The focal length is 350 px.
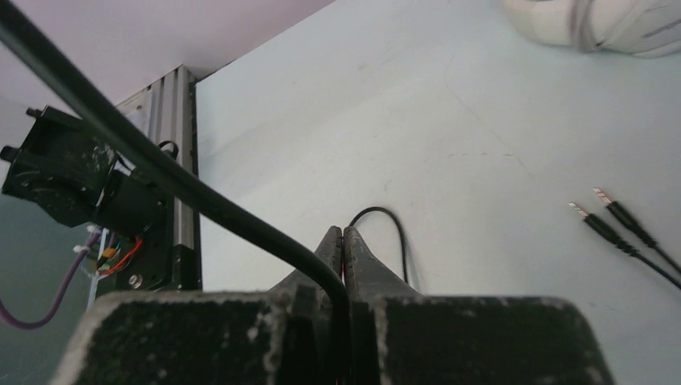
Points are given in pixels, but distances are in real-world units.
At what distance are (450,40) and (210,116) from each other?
1.079 feet

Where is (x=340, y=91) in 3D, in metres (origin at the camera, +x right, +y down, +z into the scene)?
(-0.003, -0.119, 0.404)

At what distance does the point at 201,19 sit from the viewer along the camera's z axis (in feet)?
1.818

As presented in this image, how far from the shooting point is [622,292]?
209mm

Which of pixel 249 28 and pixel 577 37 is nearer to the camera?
pixel 577 37

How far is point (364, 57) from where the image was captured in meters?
0.417

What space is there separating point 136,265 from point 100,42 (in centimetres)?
39.0

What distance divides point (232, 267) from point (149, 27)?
17.34 inches

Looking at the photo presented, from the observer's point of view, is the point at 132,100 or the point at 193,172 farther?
the point at 132,100

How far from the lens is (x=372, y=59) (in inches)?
16.10

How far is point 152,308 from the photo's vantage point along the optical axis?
0.111 ft

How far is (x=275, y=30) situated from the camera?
1.958 feet

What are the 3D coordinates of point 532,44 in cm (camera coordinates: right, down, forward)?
(18.1, -14.3, 32.9)

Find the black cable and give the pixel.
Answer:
(201, 201)

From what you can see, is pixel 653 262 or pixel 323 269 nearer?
pixel 323 269

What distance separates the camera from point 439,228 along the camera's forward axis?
0.275 metres

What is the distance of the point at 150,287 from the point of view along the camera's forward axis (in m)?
0.354

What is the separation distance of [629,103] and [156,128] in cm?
57.2
